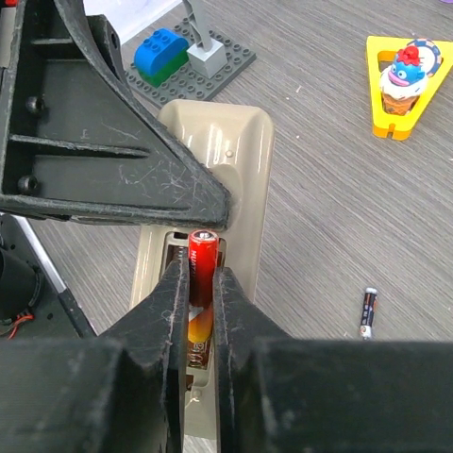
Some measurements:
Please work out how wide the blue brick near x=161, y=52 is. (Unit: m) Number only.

0.036

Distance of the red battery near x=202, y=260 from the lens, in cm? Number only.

13.6

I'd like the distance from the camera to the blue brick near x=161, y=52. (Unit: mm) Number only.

473

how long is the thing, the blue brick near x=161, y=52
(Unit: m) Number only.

0.061

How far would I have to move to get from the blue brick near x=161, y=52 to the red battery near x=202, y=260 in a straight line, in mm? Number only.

404

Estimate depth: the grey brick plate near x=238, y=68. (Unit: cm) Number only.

48.7

